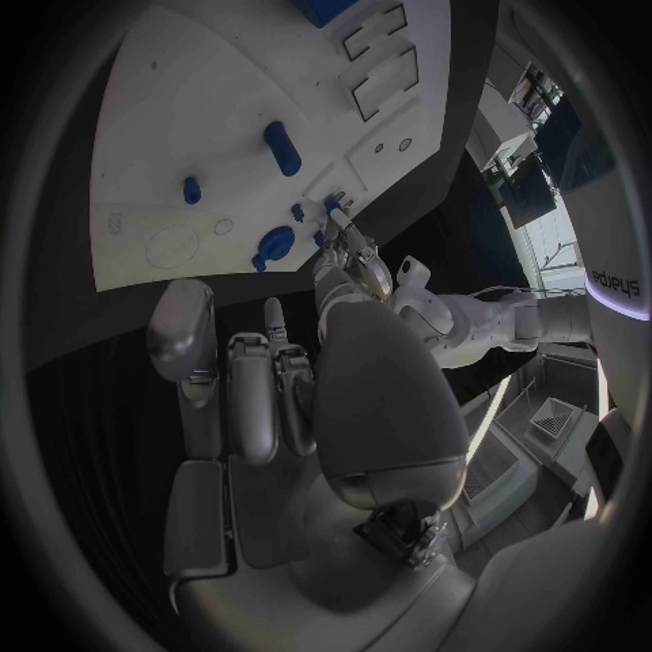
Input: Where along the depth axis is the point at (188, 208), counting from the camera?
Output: 12.3 centimetres
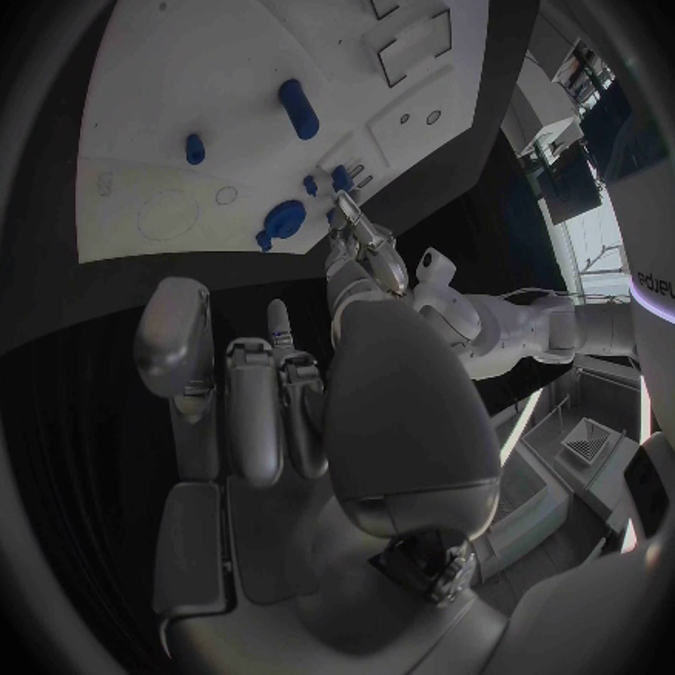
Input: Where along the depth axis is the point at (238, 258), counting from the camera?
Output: 30.9 centimetres
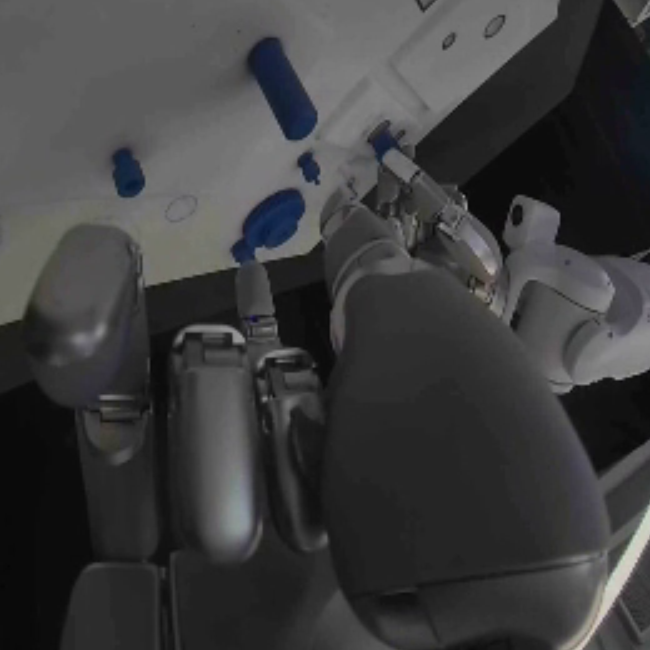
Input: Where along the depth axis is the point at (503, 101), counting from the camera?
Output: 38.1 centimetres
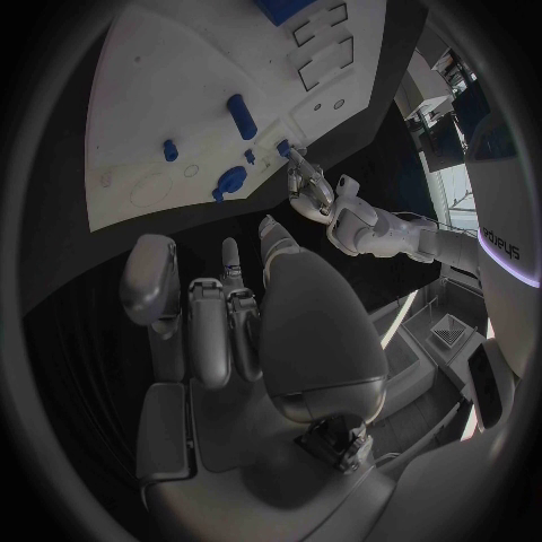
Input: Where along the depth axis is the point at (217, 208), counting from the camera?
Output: 39.8 centimetres
